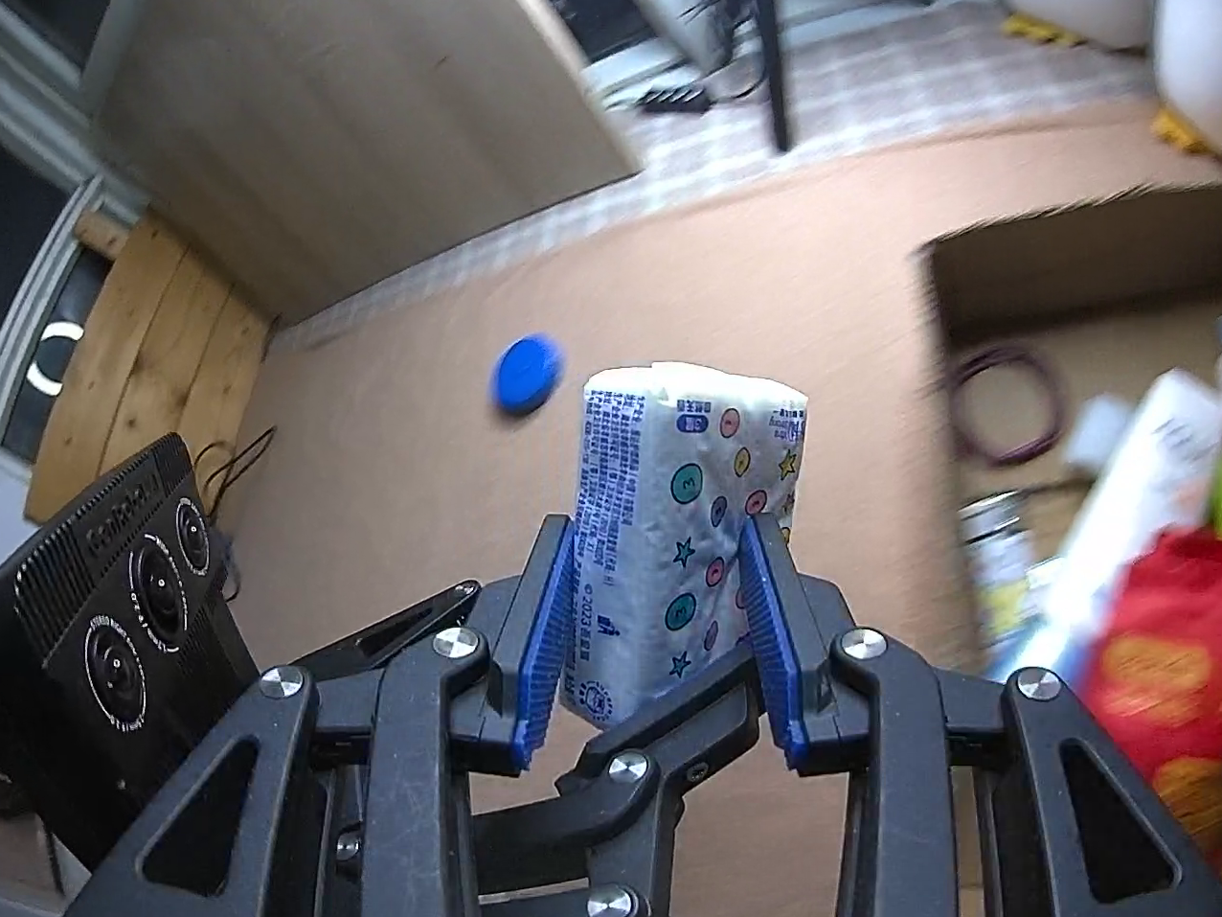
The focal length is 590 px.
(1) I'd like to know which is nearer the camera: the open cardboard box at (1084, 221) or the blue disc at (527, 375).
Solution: the open cardboard box
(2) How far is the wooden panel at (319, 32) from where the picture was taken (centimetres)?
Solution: around 34.6 cm
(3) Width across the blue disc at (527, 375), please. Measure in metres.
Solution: around 0.059 m
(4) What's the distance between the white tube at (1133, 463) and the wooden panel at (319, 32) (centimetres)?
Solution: around 55.8 cm
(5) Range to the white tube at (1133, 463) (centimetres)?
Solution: around 15.9 cm
